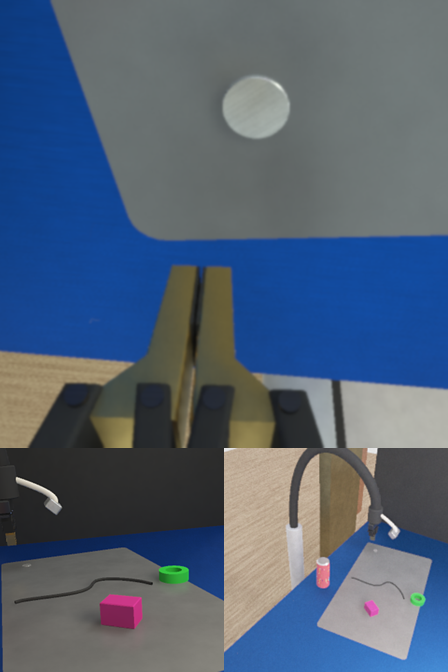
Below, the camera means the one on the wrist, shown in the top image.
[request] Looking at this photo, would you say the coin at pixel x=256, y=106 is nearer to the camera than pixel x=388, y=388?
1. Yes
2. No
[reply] 1. Yes
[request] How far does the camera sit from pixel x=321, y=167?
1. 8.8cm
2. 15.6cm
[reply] 2. 15.6cm
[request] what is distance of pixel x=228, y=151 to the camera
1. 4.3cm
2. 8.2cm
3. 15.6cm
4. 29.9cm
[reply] 3. 15.6cm
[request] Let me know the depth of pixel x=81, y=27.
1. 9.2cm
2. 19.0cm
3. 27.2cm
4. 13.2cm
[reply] 4. 13.2cm
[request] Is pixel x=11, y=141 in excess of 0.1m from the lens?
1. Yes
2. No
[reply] 1. Yes
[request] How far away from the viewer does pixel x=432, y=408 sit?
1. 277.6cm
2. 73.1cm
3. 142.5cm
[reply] 3. 142.5cm
